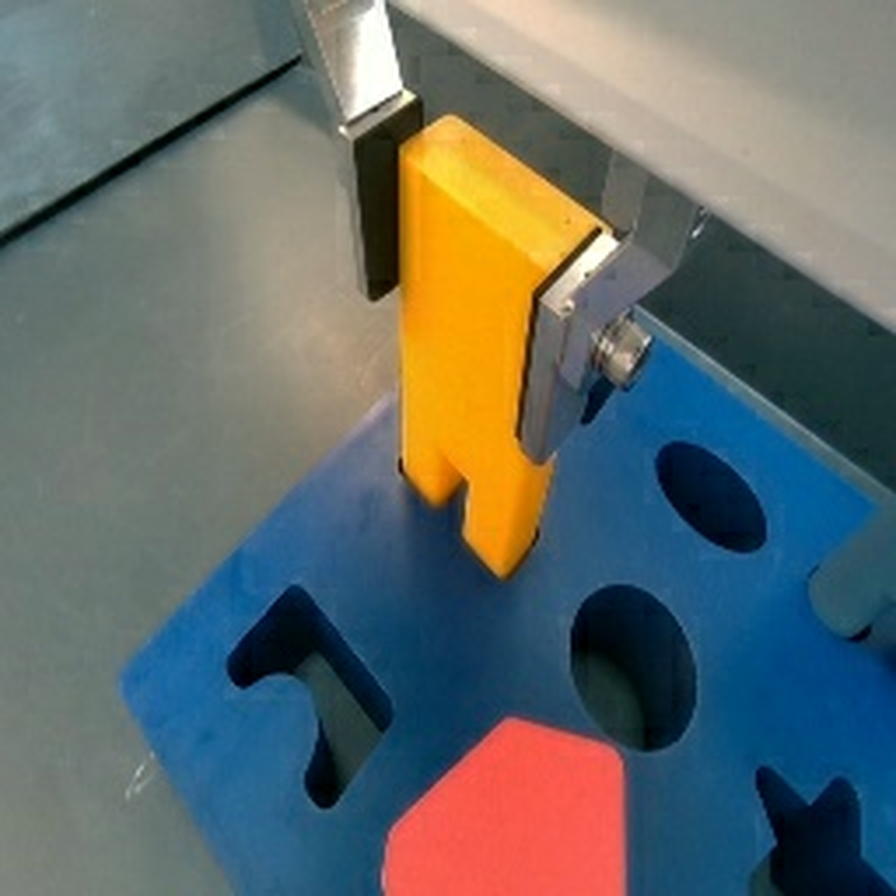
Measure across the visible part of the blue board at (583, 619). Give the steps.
Actual span ≈ 22.0 cm
Edges: (173, 619), (813, 619)
Span in the image = 813 - 173 = 640 px
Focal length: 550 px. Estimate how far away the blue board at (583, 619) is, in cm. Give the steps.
Depth = focal length * actual span / span in the image = 550 * 22.0 / 640 = 18.9 cm
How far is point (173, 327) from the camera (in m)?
0.31
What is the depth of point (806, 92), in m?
0.06
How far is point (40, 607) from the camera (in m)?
0.23
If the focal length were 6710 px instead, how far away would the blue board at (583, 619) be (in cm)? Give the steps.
Depth = focal length * actual span / span in the image = 6710 * 22.0 / 640 = 230.7 cm
